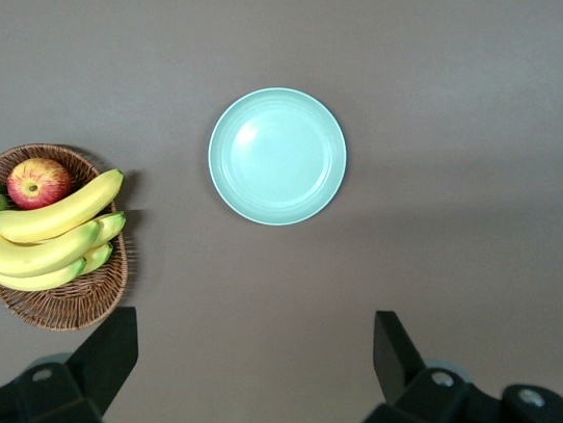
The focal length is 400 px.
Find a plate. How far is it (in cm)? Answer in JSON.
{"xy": [276, 144], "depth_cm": 60.0}
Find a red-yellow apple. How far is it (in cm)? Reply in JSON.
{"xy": [39, 181], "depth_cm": 53.6}
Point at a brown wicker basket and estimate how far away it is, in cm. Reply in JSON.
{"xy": [69, 307], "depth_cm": 61.5}
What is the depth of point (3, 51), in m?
0.581
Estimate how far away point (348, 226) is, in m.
0.620
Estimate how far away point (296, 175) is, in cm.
60.5
